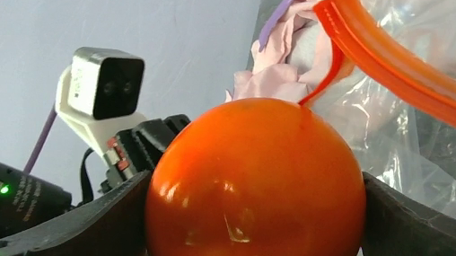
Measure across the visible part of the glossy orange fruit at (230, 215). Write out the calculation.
True size ≈ 7.1 cm
Opposite edges: (145, 215), (363, 215)
Size in pixels = 363 − 145 = 218 px
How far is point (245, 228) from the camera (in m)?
0.10
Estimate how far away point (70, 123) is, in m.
0.22
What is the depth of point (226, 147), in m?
0.11
